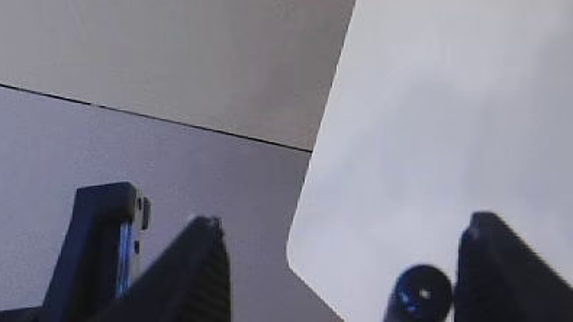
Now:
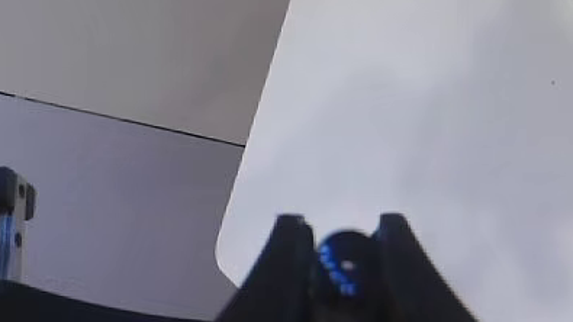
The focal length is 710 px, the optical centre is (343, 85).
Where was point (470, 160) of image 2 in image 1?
[534, 162]
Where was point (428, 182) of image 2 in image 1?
[492, 183]
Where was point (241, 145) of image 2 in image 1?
[308, 151]
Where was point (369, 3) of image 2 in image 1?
[430, 11]
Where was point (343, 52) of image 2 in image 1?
[405, 59]
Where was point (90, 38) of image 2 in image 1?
[162, 50]
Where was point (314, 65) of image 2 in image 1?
[377, 72]
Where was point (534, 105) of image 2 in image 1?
out of view
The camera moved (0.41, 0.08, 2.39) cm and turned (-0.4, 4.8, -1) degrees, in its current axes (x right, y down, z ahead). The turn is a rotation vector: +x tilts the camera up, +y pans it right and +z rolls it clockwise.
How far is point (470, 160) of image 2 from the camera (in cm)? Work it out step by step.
Same point in image 1: (534, 162)
Lens distortion: small
Without the rotation = (534, 162) rotated by (0.4, -4.8, 1) degrees = (470, 158)
Parallax in y = 158 - 160 = -2 px, too small to triangulate
Estimated depth ~ 48.3 cm
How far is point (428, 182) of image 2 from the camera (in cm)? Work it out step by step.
Same point in image 1: (492, 183)
Lens distortion: small
Without the rotation = (492, 183) rotated by (0.4, -4.8, 1) degrees = (429, 179)
Parallax in y = 179 - 182 = -3 px, too small to triangulate
Estimated depth ~ 51.4 cm
